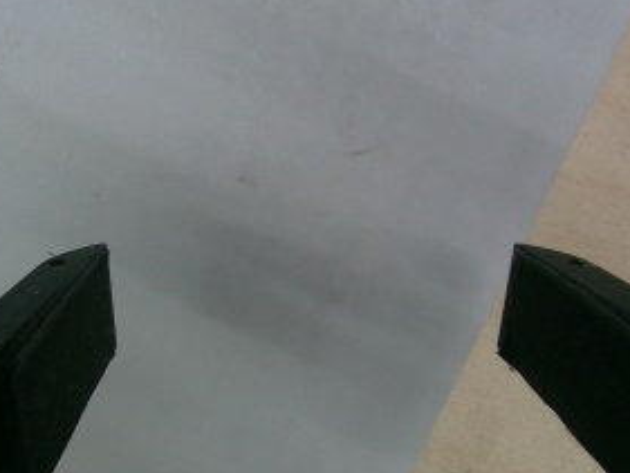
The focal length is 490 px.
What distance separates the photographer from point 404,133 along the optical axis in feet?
0.386

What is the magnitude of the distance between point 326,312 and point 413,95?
0.056 m

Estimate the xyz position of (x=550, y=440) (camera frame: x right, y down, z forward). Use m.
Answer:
(0.068, 0.059, 0.148)

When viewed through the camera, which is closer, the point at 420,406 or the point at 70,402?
the point at 70,402

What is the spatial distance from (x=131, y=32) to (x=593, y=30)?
10.6cm

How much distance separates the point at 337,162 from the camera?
0.389ft

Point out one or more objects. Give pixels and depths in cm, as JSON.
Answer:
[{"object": "white sheet", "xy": [178, 117], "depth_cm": 11.7}]

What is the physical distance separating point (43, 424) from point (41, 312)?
0.016 meters

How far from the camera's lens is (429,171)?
11.9cm

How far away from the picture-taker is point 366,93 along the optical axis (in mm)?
117

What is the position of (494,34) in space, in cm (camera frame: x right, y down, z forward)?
(4.0, -4.6, 11.5)

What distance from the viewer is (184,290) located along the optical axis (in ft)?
0.401

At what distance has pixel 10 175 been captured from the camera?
4.69 inches

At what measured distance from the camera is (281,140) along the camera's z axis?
0.118 metres

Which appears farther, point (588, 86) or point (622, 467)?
point (588, 86)

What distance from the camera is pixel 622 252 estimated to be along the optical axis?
0.140 metres

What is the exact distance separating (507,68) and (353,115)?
0.118 feet
